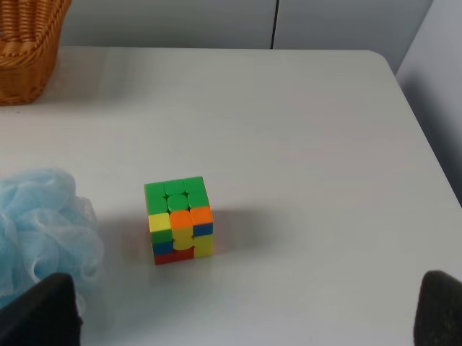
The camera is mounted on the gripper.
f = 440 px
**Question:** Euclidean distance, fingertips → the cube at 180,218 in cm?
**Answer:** Approx. 26.1 centimetres

